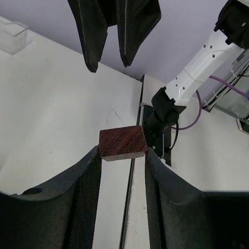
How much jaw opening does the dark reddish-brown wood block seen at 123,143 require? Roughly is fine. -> 30 mm.
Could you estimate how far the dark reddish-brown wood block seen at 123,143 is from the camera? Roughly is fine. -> 137 mm.
